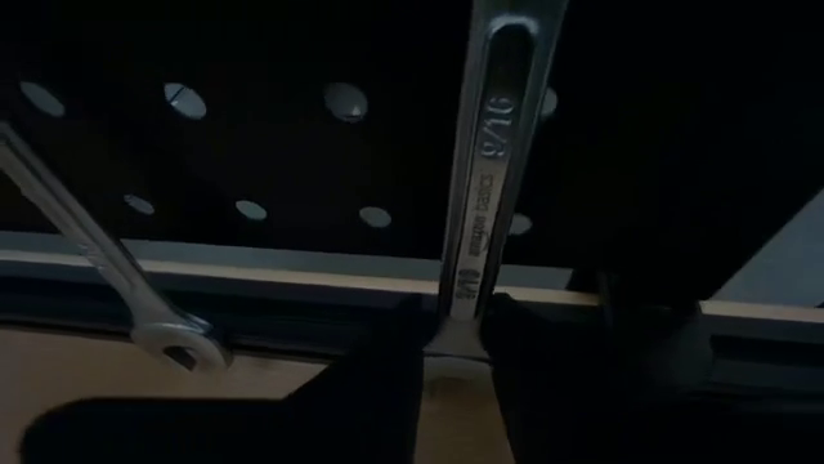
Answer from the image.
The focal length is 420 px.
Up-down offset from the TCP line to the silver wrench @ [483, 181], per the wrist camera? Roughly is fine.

Up 4 centimeters.

